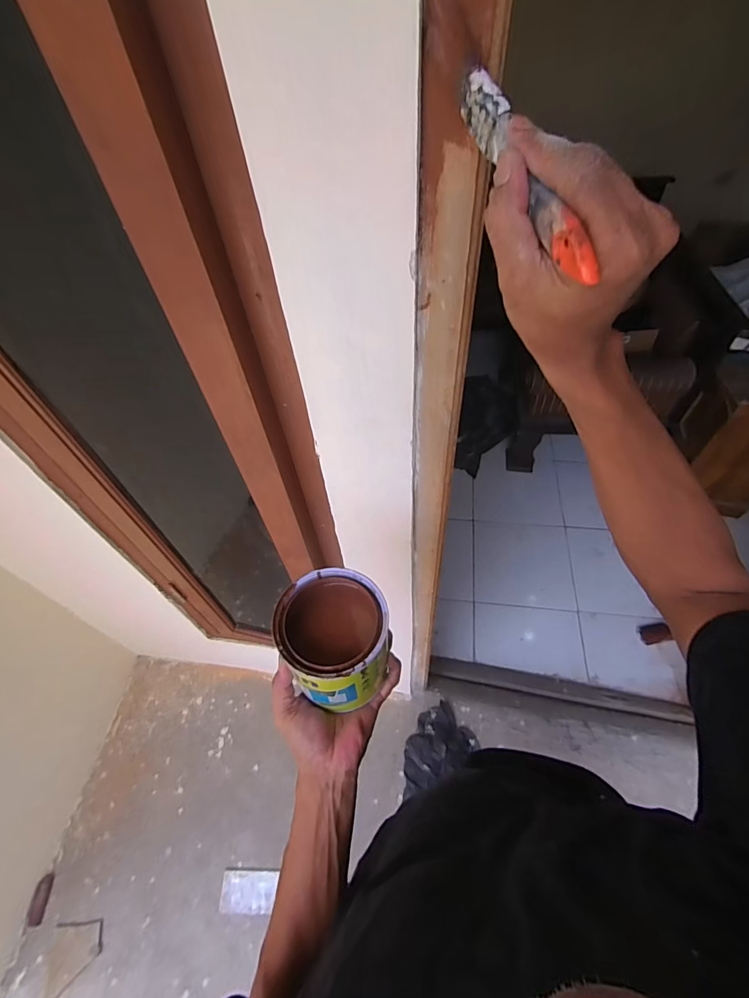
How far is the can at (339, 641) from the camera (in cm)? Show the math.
Opposite edges: (332, 567), (332, 713)
Physical size across the view ≈ 14.8 cm
Size in the image = 713 - 567 = 146 px
Focal length ≈ 430 px
Distance = focal length × physical size / size in the image = 430 × 14.8 / 146 = 43.6 cm
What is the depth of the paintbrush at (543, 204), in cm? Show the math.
Opposite edges: (466, 74), (594, 285)
Physical size across the view ≈ 13.0 cm
Size in the image = √((594 - 466)² + (285 - 74)²) = 247 px
Distance = focal length × physical size / size in the image = 430 × 13.0 / 247 = 22.6 cm
